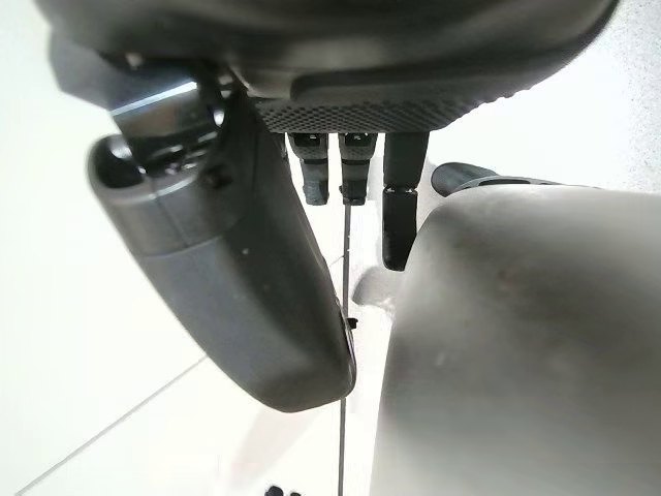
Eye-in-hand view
### Depth check: which is nearer the camera, pixel (446, 292) or pixel (109, 136)? Format: JSON
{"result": "pixel (109, 136)"}

### Taking depth into account, what's the distance between pixel (446, 292) and pixel (564, 368)? (Unit: centimeters) Format: JSON
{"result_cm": 3}

### Give me the depth of pixel (463, 306). (Unit: centimeters) Format: JSON
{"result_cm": 7}

### I'd like to know the distance between pixel (345, 126) and pixel (509, 215). (Unit: centimeters) Format: JSON
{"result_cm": 6}

### What's the camera's distance to pixel (509, 215)? (Unit: centimeters) Format: JSON
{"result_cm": 9}

### In terms of distance from the camera, does pixel (564, 368) exceed pixel (345, 126)? Format: JSON
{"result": false}

